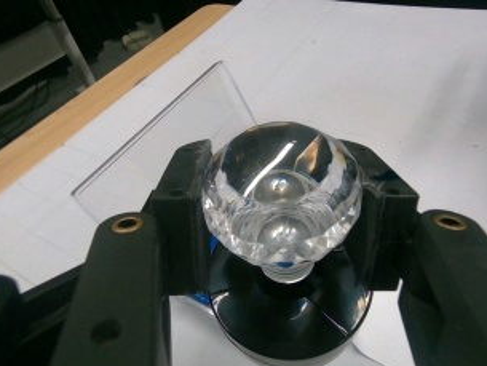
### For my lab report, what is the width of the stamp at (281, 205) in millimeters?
44 millimeters.

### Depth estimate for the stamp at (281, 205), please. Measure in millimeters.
88 millimeters.

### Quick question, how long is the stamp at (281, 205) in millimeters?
69 millimeters.

